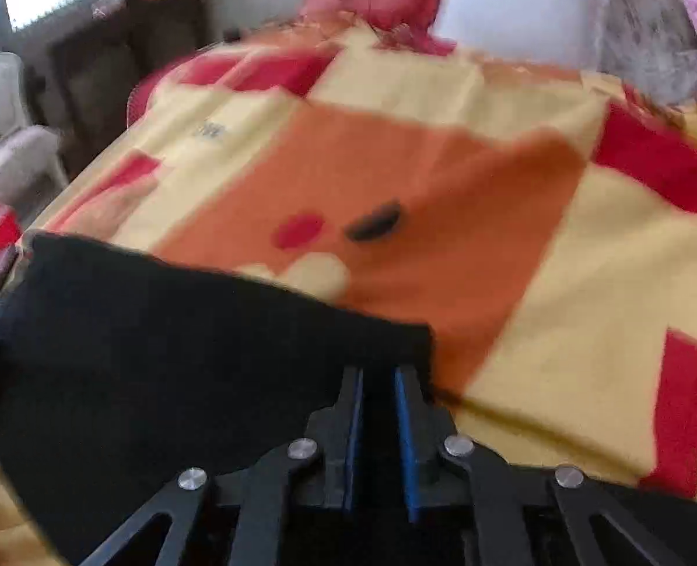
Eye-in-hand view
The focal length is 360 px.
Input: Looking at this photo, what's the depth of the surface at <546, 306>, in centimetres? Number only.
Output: 14.5
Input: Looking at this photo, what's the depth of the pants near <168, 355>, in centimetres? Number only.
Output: 13.3
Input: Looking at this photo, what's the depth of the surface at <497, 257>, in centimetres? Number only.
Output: 16.7
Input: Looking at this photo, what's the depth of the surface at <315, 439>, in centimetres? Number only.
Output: 8.4
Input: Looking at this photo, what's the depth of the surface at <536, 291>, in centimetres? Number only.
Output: 15.1
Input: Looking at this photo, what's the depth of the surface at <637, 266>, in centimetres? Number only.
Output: 14.9
